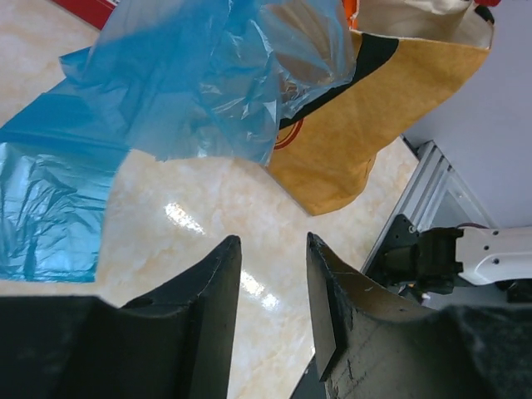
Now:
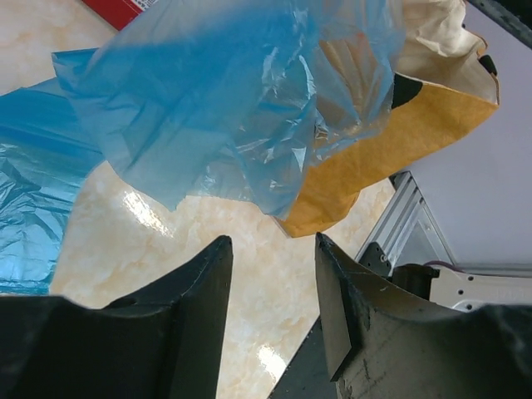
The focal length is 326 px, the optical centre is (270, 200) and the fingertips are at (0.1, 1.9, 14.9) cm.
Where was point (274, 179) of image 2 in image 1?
[251, 130]
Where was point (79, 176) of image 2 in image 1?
[108, 176]
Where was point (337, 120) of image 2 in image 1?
[307, 73]
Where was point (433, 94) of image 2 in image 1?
[415, 49]
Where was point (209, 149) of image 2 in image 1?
[181, 106]
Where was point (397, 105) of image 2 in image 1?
[379, 64]
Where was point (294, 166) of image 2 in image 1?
[268, 118]
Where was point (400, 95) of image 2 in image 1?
[379, 54]
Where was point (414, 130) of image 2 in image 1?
[408, 89]
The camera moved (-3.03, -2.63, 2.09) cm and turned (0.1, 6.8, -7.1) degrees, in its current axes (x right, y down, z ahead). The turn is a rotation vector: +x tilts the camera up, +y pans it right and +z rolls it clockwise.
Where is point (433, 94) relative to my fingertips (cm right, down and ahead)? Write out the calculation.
In image 1: (415, 49)
Lens distortion: small
Corrected for the turn = (415, 49) rotated by (-0.1, -6.8, 7.1) degrees = (387, 73)
Parallax in x = 387 - 433 = -46 px
Pixels from centre = 387 - 270 = 117 px
Depth = (focal length · move right - pixels from centre · move ahead) / parallax = (326 · (-3.03) - 117 · 2.09) / (-46) = (-987.78 - 244.53) / (-46) = -1232.31 / (-46) = 26.8 cm
Right of the camera ≈ 13.6 cm
Down from the camera ≈ -8.8 cm
Offset = (right, down, depth) - fingertips = (13.6, -8.8, 26.8) - (0.1, 1.9, 14.9) = (13.5, -10.7, 11.9) cm
Between the fingers? no
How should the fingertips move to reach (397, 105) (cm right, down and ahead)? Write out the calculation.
In image 1: (379, 64)
Lens distortion: small
Corrected for the turn = (379, 64) rotated by (-0.1, -6.8, 7.1) degrees = (353, 81)
Parallax in x = 353 - 397 = -44 px
Pixels from centre = 353 - 270 = 83 px
Depth = (focal length · move right - pixels from centre · move ahead) / parallax = (326 · (-3.03) - 83 · 2.09) / (-44) = (-987.78 - 173.47) / (-44) = -1161.25 / (-44) = 26.4 cm
Right of the camera ≈ 10.4 cm
Down from the camera ≈ -7.8 cm
Offset = (right, down, depth) - fingertips = (10.4, -7.8, 26.4) - (0.1, 1.9, 14.9) = (10.3, -9.7, 11.5) cm
Between the fingers? no
